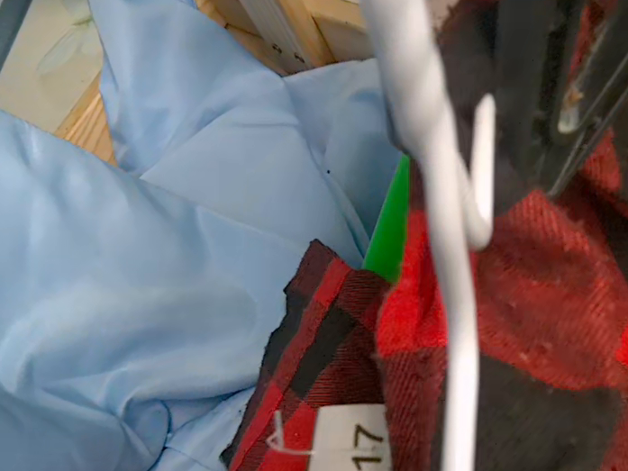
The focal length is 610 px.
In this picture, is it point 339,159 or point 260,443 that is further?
point 339,159

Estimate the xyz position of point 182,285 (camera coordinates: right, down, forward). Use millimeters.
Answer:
(-59, 25, 299)

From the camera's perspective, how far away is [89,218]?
29.7 cm

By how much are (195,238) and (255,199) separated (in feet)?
0.14

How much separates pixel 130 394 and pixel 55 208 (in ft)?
0.27

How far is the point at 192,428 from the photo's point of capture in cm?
27.1

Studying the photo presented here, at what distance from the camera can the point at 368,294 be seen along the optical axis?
0.785 feet

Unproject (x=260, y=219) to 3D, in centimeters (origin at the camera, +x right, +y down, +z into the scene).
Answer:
(-2.5, -0.5, 33.3)

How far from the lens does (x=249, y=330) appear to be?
29.4cm

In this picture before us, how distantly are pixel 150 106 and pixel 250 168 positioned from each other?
129 millimetres

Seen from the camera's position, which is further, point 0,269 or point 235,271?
point 235,271

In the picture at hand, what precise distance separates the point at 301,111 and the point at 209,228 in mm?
116

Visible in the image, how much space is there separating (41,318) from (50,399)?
3.4cm

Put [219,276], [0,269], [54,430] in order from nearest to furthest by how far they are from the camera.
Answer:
1. [54,430]
2. [0,269]
3. [219,276]

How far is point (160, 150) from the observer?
45.3 cm

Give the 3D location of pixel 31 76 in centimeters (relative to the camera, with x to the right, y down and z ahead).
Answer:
(-24.7, -12.7, 64.2)

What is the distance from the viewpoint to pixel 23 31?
0.68m

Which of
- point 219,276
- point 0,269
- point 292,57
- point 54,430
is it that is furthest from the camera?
point 292,57

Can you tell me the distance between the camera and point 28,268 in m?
0.28

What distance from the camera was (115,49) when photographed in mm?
456

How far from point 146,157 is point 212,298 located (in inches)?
7.34

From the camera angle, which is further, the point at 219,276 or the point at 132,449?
the point at 219,276

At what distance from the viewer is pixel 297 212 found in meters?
0.33
